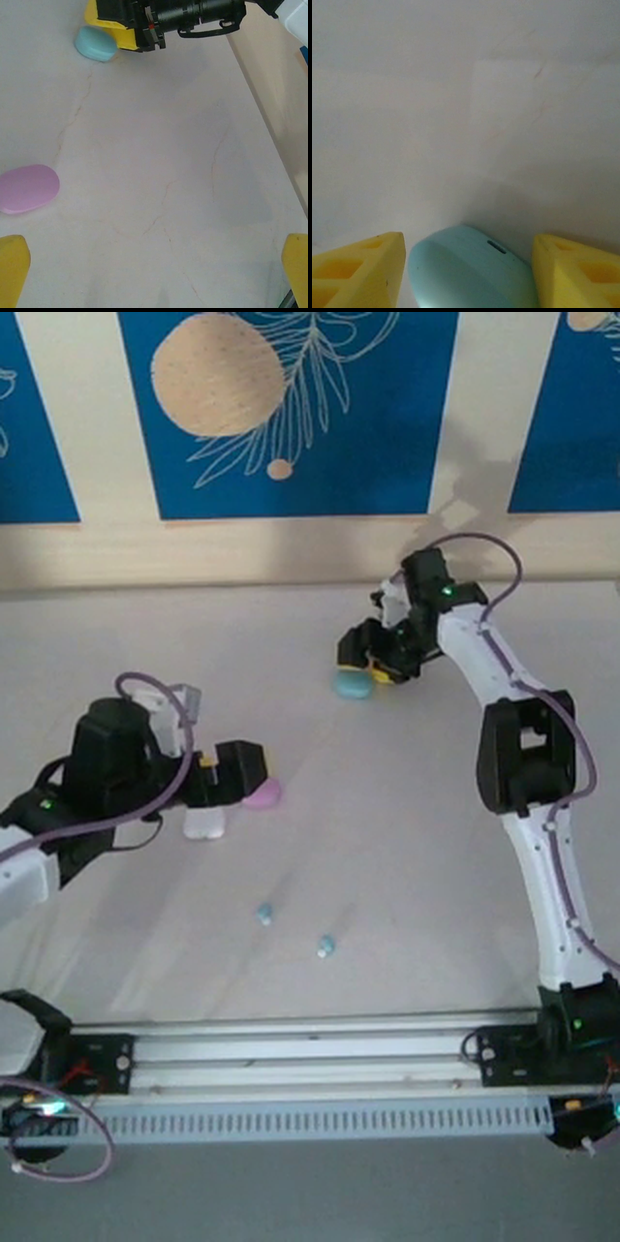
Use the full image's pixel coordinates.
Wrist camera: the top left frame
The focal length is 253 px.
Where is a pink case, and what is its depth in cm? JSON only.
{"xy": [26, 189], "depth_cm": 23.2}
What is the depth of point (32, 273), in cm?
23.5
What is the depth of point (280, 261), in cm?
48.9
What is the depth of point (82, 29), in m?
0.35
